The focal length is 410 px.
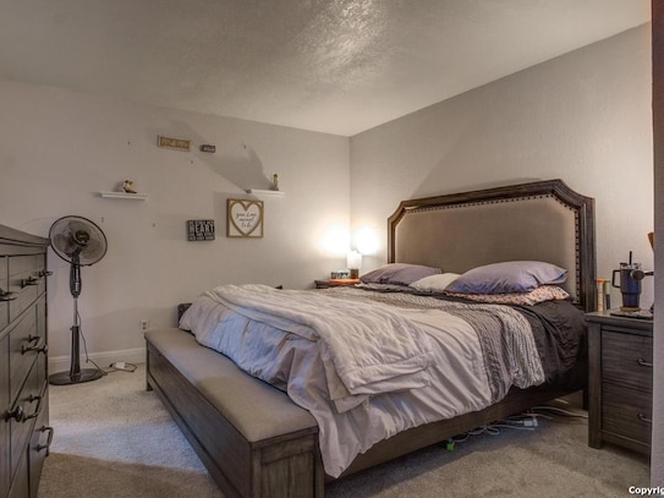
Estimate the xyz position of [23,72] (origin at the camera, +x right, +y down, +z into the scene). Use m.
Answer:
(-2.56, -1.46, 3.32)

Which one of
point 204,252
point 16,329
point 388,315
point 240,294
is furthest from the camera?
point 204,252

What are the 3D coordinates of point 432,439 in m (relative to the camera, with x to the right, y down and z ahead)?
(0.48, 0.93, 2.04)

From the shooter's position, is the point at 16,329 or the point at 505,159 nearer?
the point at 16,329

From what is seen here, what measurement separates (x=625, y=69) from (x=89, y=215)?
4.43 meters

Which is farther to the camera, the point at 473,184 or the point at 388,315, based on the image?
the point at 473,184

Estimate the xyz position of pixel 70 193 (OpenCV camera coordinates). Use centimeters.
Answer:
(-241, -51, 371)

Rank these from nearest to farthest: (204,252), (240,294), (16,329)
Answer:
(16,329)
(240,294)
(204,252)

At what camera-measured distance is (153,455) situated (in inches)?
84.9

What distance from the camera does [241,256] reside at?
4593 millimetres

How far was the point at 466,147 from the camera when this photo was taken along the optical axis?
3.91 metres

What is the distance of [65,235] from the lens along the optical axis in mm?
3517

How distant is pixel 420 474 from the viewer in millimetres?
2007

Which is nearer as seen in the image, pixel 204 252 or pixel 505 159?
pixel 505 159

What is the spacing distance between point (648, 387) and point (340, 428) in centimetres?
157

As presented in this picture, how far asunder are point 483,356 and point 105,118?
3.84 meters

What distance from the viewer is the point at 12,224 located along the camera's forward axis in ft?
11.4

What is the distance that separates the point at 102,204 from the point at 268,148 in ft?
6.14

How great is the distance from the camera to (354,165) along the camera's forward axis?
5.31m

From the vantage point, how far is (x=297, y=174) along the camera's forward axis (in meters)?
4.97

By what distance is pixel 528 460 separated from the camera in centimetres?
215

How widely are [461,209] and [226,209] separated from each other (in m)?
2.43

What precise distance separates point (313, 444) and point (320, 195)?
12.5ft
